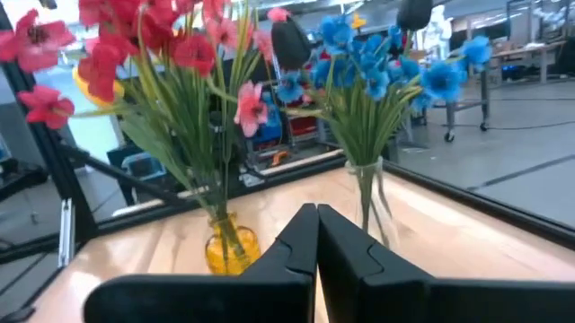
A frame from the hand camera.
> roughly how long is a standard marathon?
about 42 kilometers
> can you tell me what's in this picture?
two vases of colorful flowers stand on a light wooden table in front of a gripper, with a workshop-like room behind them.
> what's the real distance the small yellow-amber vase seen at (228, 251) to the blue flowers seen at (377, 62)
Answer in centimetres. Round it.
26
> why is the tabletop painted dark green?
it isn't dark green, the tabletop is a light wood color.
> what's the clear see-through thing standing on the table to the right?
a glass vase
